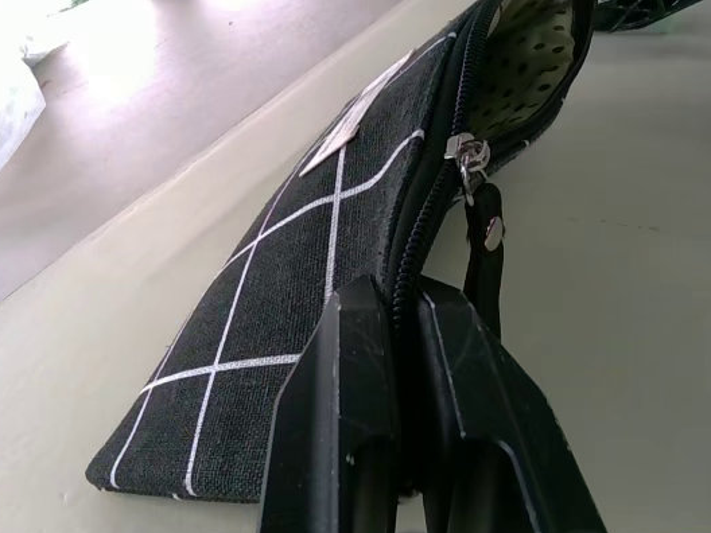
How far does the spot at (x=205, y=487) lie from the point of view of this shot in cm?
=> roughly 12.7 cm
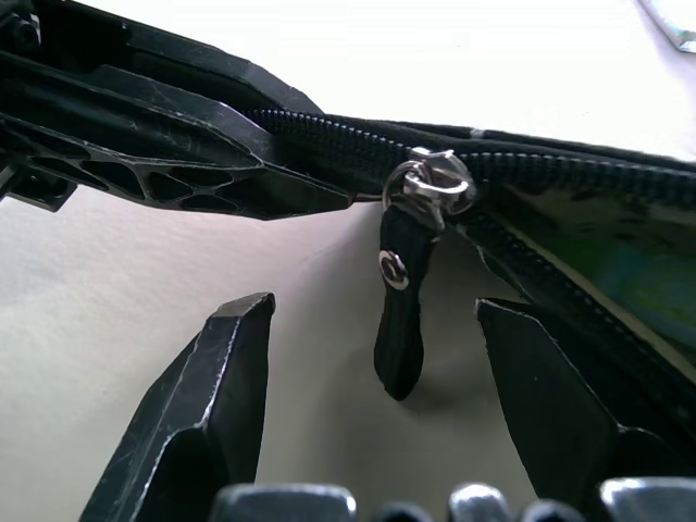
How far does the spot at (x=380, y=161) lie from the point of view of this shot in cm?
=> roughly 7.9 cm
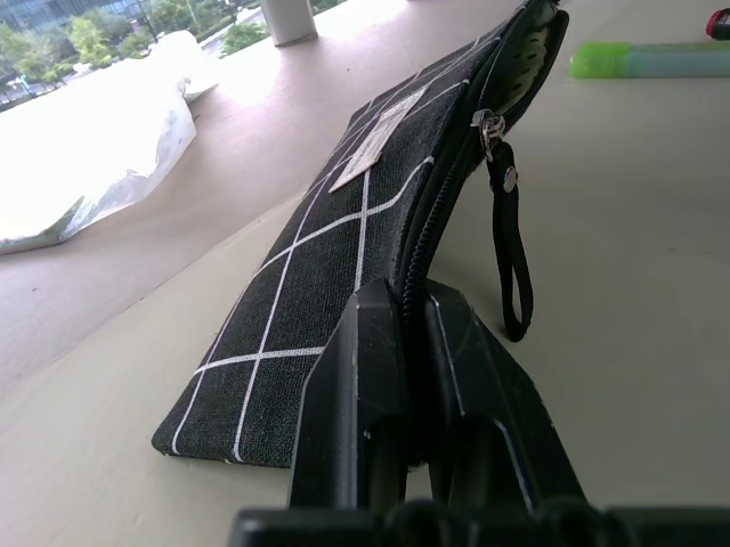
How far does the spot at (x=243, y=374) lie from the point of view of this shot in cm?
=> roughly 14.1 cm
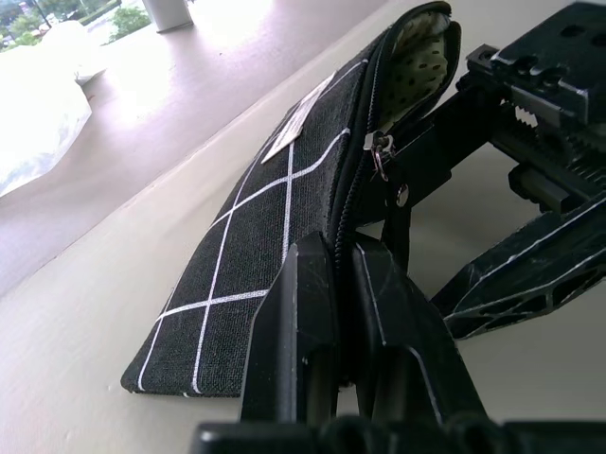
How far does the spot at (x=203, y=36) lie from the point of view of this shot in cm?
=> roughly 47.8 cm
